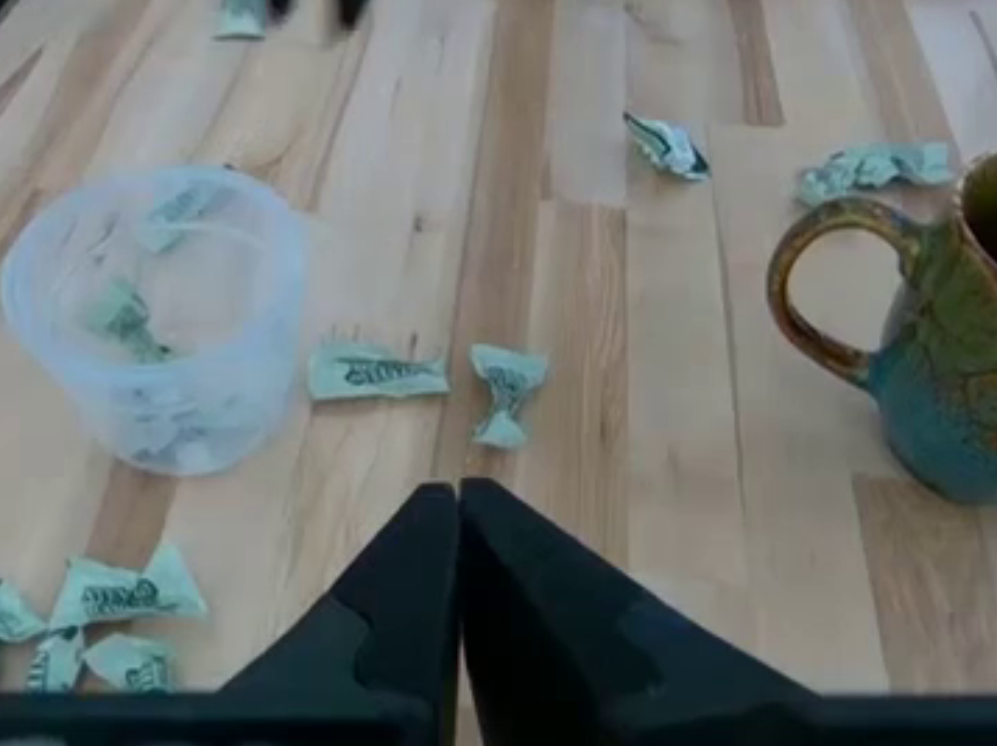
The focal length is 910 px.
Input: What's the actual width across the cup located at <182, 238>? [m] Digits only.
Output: 0.096
